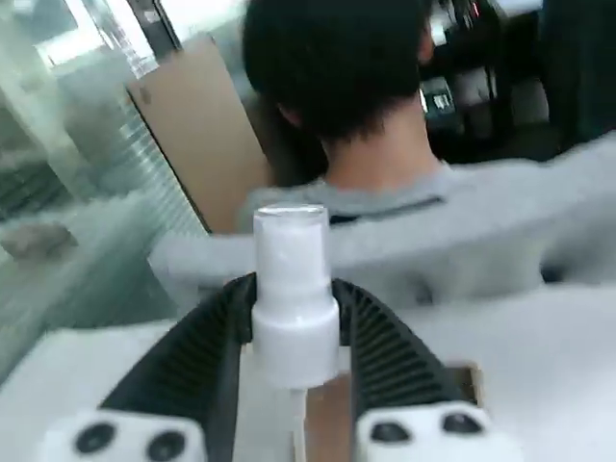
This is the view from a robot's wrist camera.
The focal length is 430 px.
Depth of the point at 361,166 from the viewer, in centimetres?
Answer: 45.2 cm
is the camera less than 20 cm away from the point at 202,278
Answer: no
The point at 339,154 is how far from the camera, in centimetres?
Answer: 45.7 cm
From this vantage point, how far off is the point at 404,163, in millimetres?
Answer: 444 mm
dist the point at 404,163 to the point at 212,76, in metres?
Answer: 0.716 m
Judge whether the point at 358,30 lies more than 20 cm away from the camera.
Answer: yes
